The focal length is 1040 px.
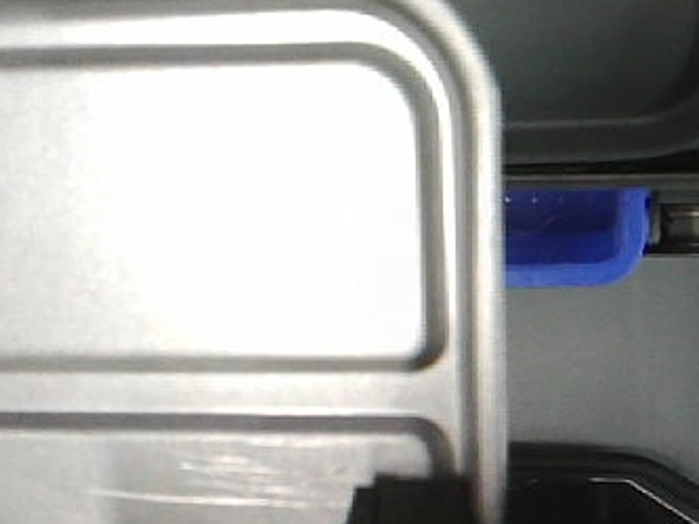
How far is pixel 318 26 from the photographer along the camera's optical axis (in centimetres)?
13.0

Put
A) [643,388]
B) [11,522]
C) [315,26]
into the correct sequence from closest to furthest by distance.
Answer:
[315,26] < [11,522] < [643,388]

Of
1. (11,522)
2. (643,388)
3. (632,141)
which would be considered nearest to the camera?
(11,522)

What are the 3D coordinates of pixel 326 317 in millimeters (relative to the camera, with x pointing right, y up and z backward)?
(-3, -7, -139)

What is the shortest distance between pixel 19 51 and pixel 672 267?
0.920 meters

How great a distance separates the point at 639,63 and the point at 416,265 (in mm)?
150

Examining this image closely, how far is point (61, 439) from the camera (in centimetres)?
15.4

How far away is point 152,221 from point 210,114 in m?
0.017

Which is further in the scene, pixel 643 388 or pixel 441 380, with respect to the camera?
pixel 643 388

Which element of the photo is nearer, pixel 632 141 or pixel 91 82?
pixel 91 82

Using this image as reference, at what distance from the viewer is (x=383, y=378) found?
0.138m

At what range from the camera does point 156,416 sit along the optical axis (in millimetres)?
149

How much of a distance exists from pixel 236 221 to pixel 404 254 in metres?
0.023

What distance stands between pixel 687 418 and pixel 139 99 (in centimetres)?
84.6

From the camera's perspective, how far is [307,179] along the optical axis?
0.136 m

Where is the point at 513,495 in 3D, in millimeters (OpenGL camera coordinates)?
(17, -25, -108)

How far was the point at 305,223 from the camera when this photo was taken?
0.452 feet

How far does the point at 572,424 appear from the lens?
0.971 metres

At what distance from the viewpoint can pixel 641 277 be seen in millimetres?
948

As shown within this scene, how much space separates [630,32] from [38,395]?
6.92 inches

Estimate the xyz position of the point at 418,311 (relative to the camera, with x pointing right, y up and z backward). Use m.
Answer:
(0.009, -0.006, -0.135)

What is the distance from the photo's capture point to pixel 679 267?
0.983 metres

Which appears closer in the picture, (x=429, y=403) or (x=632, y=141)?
(x=429, y=403)
